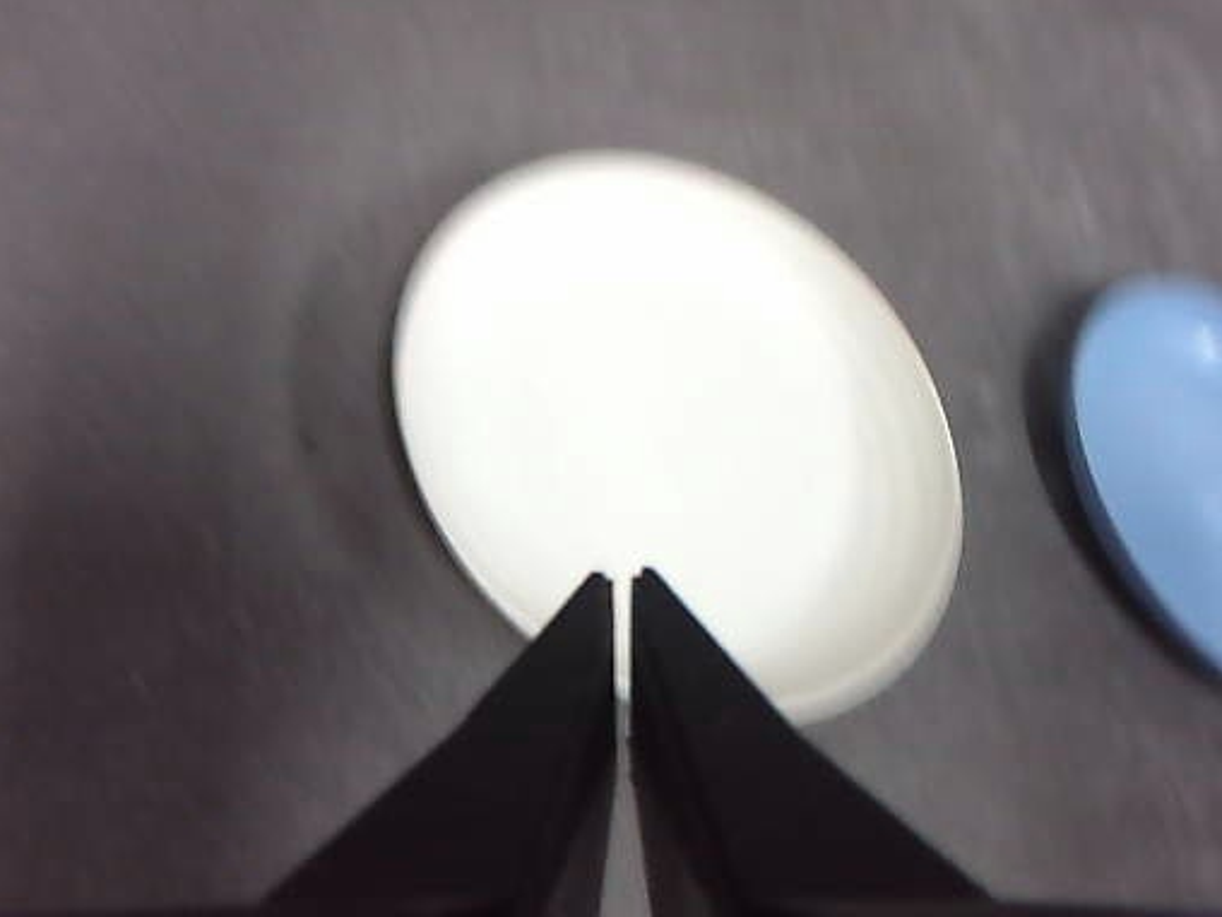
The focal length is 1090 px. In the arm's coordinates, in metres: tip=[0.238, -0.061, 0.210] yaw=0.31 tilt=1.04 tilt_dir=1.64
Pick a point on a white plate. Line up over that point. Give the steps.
White plate: at (677, 424)
Where the gripper would land: (332, 897)
Gap right in the image ≈ 0.094 m
Gap up in the image ≈ 0.152 m
Image right, in the arm's axes = (cos(yaw), sin(yaw)) = (cos(0.31), sin(0.31)) = (0.952, 0.305)
Image up, in the arm's axes = (-sin(yaw), cos(yaw)) = (-0.305, 0.952)
Move = gap right * image right + gap up * image up = 0.094 * (0.952, 0.305) + 0.152 * (-0.305, 0.952) = (0.043, 0.173) m
New position = tip + move = (0.238, -0.061) + (0.043, 0.173) = (0.281, 0.112) m
Distance to move = sqrt(0.043^2 + 0.173^2) = 0.178 m
Already lined up (within 0.02 m)? 0.178 >= 0.02, so no
